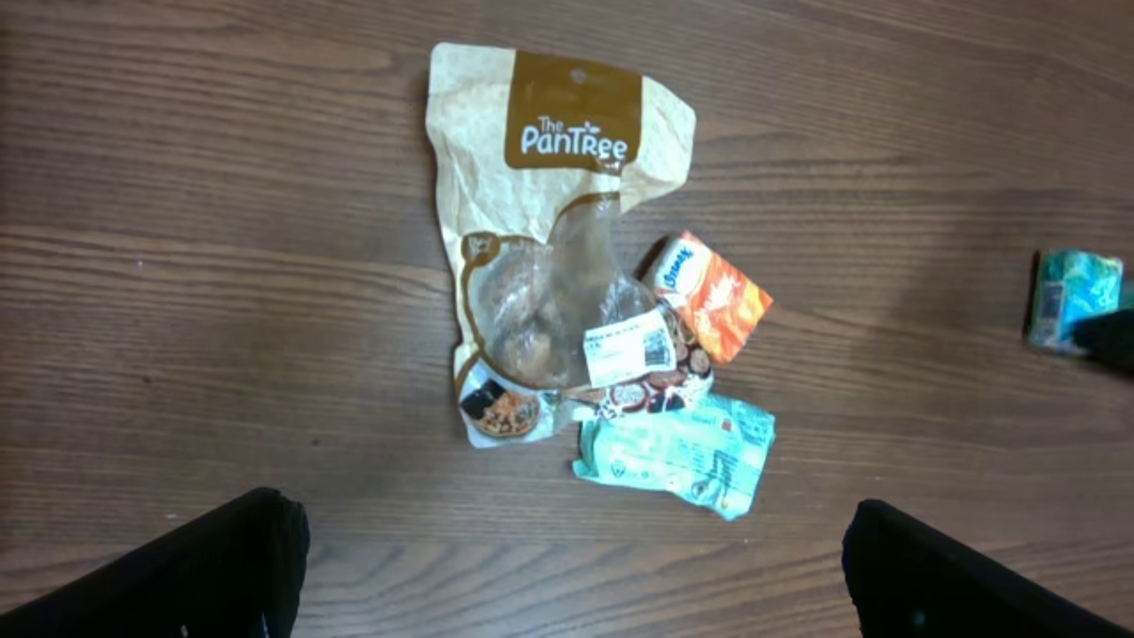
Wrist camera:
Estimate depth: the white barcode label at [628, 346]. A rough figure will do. 31 cm
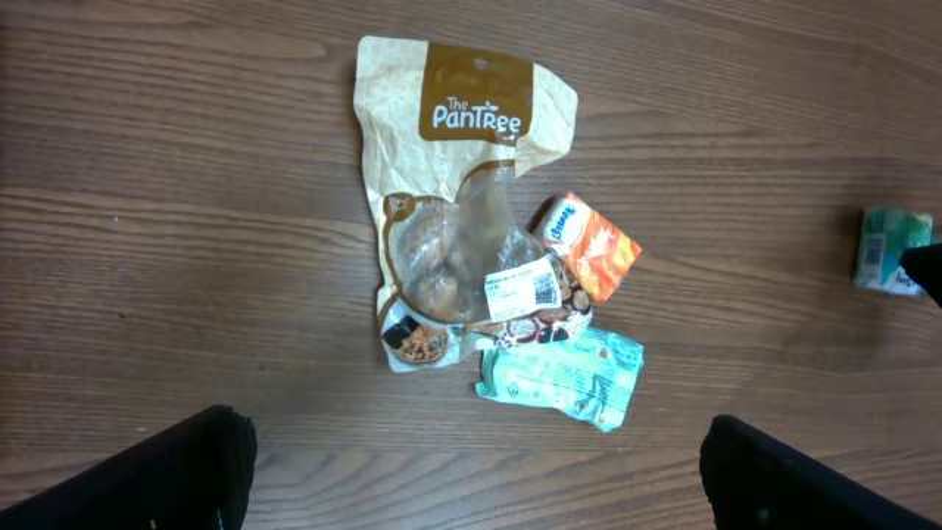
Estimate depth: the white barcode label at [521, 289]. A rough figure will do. 31 cm
